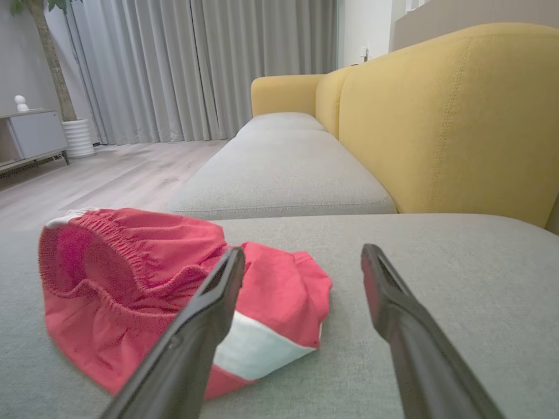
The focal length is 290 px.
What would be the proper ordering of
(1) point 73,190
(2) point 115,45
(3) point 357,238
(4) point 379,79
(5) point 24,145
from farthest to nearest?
(2) point 115,45 → (5) point 24,145 → (1) point 73,190 → (4) point 379,79 → (3) point 357,238

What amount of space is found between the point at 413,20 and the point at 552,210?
1182 mm

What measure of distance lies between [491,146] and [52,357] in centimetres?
69.9

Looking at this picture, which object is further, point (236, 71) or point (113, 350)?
point (236, 71)

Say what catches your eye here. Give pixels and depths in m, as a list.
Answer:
- garment (129,273): 0.244 m

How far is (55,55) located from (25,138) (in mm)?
1096

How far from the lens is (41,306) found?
11.36 inches

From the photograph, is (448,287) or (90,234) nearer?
(90,234)

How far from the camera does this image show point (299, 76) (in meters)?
2.792

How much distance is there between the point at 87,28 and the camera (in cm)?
341.5

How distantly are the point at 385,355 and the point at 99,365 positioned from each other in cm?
22.0

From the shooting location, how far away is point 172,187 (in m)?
2.015

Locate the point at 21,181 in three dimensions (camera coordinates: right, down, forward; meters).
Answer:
(-2.066, -0.225, 2.386)

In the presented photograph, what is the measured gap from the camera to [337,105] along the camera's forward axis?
64.88 inches

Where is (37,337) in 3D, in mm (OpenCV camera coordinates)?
(-214, 113, 251)

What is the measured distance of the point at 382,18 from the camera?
175.6 centimetres

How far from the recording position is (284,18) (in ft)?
10.967

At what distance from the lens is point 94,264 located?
25.2 cm
